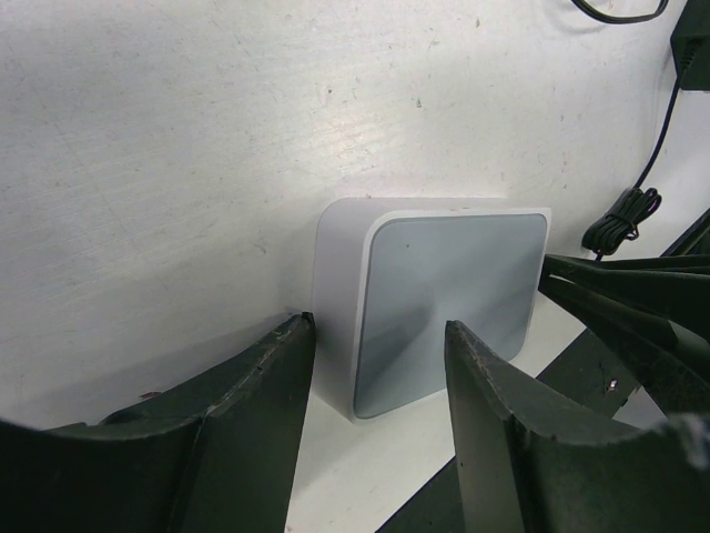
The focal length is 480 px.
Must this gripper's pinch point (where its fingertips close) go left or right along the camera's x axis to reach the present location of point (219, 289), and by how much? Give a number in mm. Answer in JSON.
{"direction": "left", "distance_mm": 43}

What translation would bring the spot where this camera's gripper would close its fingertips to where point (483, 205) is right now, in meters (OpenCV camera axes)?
(0.044, -0.043, 0.038)

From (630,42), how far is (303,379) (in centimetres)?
24.8

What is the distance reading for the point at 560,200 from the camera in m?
0.241

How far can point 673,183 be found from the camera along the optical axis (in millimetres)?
350

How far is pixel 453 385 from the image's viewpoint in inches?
4.63

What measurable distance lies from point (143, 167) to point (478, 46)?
0.407ft

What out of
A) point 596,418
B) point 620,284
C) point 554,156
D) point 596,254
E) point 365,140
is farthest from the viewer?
point 596,254

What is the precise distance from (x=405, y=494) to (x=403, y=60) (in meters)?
0.184

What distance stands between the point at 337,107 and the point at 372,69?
1.7 cm

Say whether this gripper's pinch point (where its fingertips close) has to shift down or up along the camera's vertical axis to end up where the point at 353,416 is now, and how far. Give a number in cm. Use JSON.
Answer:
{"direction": "down", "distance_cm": 2.7}

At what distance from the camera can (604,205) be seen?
0.276 metres

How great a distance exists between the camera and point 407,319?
15.0 centimetres

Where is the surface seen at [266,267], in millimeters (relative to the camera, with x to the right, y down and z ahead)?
(-25, 0, 139)

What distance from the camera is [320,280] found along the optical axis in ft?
0.485

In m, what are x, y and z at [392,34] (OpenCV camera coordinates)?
(0.012, -0.070, 0.146)

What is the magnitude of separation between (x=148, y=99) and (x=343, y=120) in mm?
54

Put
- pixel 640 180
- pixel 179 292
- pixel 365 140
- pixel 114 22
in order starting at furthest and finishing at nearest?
pixel 640 180, pixel 365 140, pixel 179 292, pixel 114 22

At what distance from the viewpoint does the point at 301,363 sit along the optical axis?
0.134m

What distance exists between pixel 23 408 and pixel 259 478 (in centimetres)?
5.7

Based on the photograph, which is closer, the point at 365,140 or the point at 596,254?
the point at 365,140

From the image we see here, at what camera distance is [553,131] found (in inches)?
8.60

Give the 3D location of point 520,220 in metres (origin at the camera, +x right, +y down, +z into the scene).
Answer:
(0.063, -0.017, 0.177)

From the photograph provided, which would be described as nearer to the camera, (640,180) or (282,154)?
(282,154)

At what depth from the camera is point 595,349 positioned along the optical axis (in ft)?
1.080

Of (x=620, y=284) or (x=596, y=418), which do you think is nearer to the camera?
(x=596, y=418)

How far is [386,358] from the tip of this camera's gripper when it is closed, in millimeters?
10
